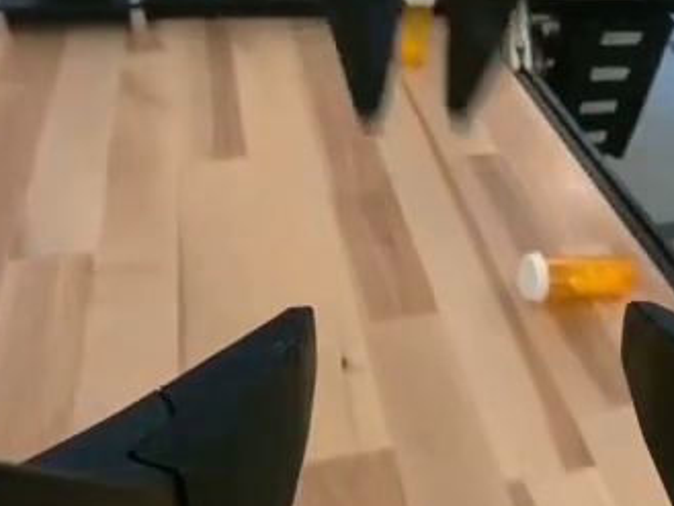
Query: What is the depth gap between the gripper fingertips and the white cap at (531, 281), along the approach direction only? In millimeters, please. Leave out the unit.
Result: 234
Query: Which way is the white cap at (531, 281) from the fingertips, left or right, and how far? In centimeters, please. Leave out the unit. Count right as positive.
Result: 5.6
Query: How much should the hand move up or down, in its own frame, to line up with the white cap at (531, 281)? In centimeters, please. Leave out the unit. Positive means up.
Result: -10.1
